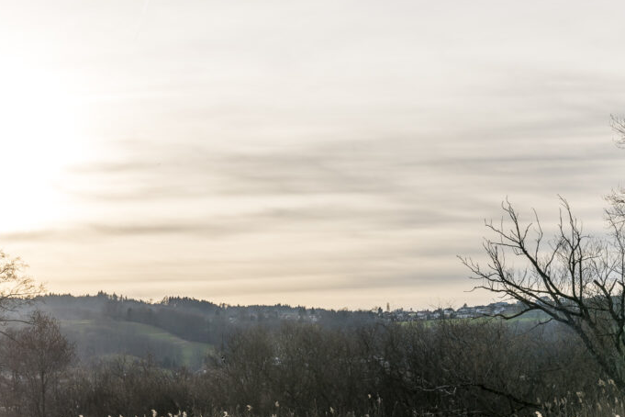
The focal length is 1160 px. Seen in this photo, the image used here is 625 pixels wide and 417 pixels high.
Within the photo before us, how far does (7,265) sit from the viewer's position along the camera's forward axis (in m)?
60.4

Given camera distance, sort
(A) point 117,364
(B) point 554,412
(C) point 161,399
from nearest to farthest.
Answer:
(B) point 554,412 < (C) point 161,399 < (A) point 117,364

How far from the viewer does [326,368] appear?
38.4 m

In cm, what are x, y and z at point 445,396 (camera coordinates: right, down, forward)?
(377, 532, 3251)

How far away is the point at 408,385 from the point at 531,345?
4558 millimetres

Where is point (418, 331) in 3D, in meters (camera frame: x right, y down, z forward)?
(3.41, 3.92, 36.83)

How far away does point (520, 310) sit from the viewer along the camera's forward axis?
1241 inches

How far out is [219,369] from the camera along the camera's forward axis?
45.5 metres

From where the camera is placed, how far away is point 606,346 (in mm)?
30618

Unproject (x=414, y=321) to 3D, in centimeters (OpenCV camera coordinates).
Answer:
(335, 370, 3784)

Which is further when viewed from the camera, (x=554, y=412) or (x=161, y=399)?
(x=161, y=399)

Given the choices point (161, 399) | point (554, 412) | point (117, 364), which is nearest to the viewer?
point (554, 412)

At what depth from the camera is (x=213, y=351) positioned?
168ft

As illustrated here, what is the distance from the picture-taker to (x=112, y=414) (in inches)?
1710

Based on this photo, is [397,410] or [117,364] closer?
[397,410]

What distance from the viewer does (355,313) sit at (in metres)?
45.4

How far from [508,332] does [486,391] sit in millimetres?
5348

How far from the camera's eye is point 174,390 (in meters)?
44.1

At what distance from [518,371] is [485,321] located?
1714mm

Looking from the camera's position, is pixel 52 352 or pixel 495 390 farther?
pixel 52 352

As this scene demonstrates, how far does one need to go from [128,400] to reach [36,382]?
46.6 ft

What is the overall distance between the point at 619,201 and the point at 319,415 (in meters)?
11.8

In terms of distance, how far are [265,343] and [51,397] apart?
1042 centimetres
